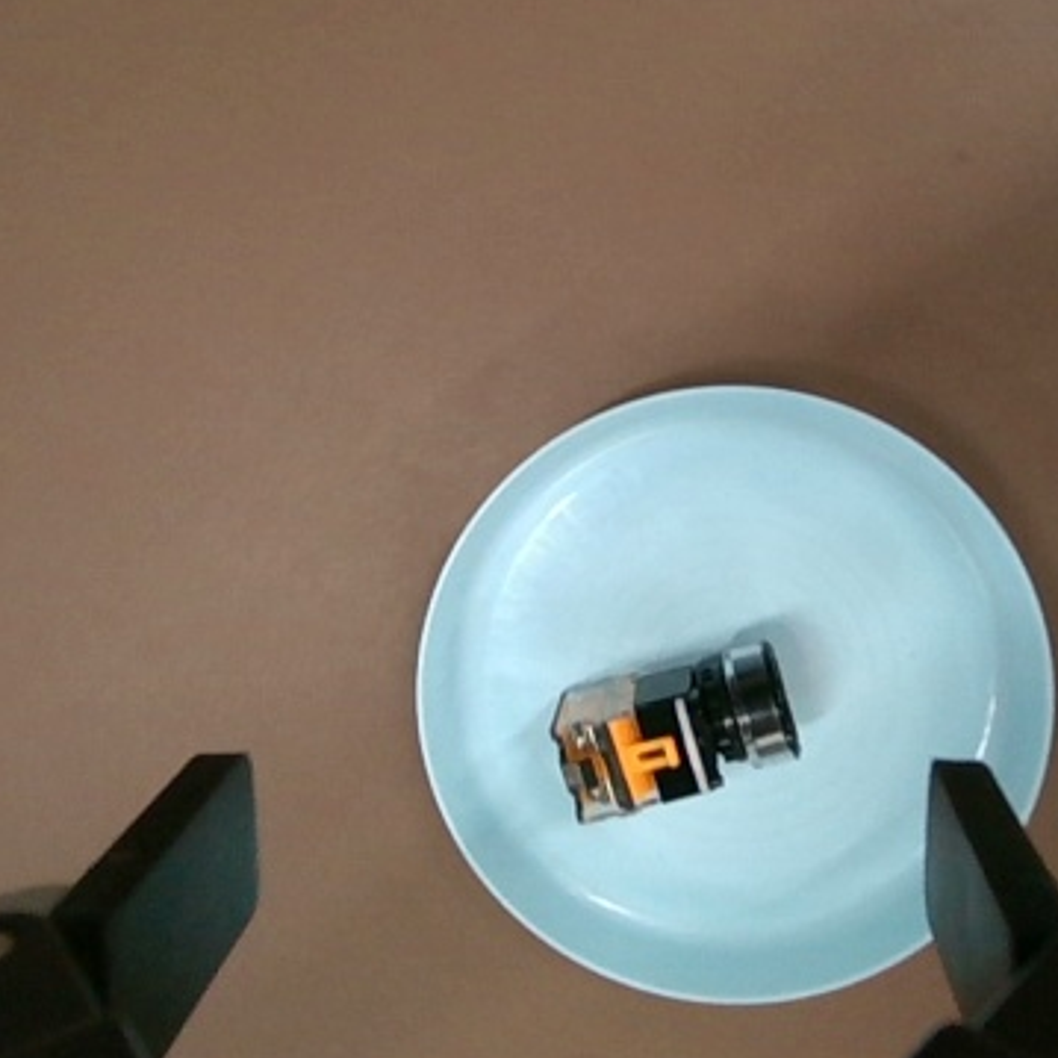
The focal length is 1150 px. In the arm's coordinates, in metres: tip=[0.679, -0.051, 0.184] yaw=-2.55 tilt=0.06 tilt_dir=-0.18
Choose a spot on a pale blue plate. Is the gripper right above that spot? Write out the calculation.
Pale blue plate: pixel (696, 523)
Where the gripper would land: (658, 572)
Error right in the image ≈ 0.011 m
Error up in the image ≈ 0.014 m
Image right, in the arm's axes = (cos(yaw), sin(yaw)) = (cos(-2.55), sin(-2.55)) = (-0.830, -0.558)
Image up, in the arm's axes = (-sin(yaw), cos(yaw)) = (0.558, -0.830)
Move = error right · image right + error up · image up = 0.011 · (-0.830, -0.558) + 0.014 · (0.558, -0.830) = (-0.001, -0.018) m
New position = tip + move = (0.679, -0.051) + (-0.001, -0.018) = (0.678, -0.069) m
Length of the move = √((-0.001)² + (-0.018)²) = 0.018 m
Lined up (within 0.02 m)? 0.018 < 0.02, so yes
